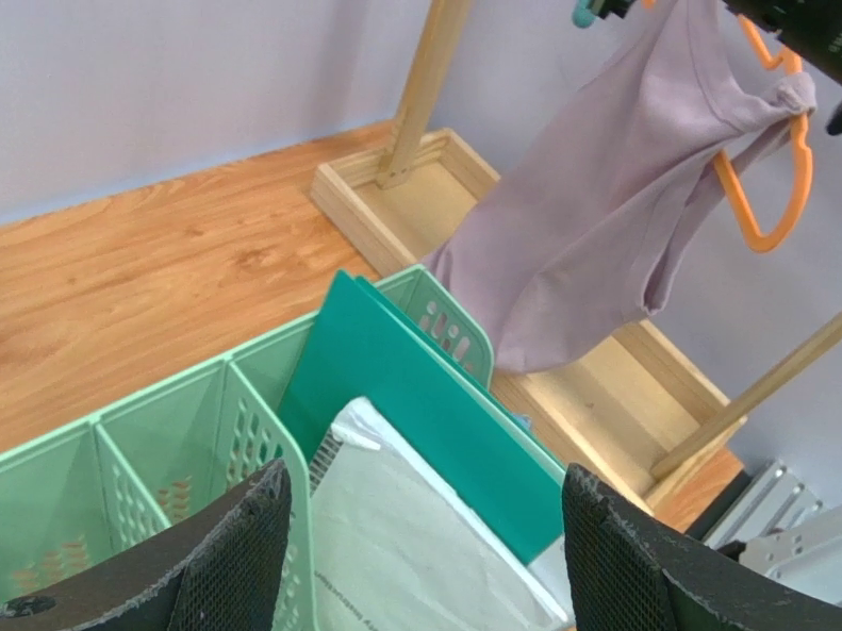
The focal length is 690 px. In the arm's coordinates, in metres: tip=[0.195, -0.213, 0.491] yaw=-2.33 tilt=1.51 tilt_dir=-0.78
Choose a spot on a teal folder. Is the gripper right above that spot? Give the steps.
Teal folder: at (411, 375)
Spot straight below the gripper: below the picture
Offset right in the picture ≈ 0.047 m
Offset up in the picture ≈ 0.176 m
Picture right, in the arm's axes = (cos(yaw), sin(yaw)) = (cos(-2.33), sin(-2.33)) = (-0.688, -0.725)
Picture up, in the arm's axes = (-sin(yaw), cos(yaw)) = (0.725, -0.688)
Move = offset right * picture right + offset up * picture up = 0.047 * (-0.688, -0.725) + 0.176 * (0.725, -0.688) = (0.095, -0.155) m
New position = tip + move = (0.195, -0.213) + (0.095, -0.155) = (0.290, -0.368) m
Length of the move = sqrt(0.095^2 + (-0.155)^2) = 0.182 m
Lined up (within 0.02 m)? 0.182 >= 0.02, so no
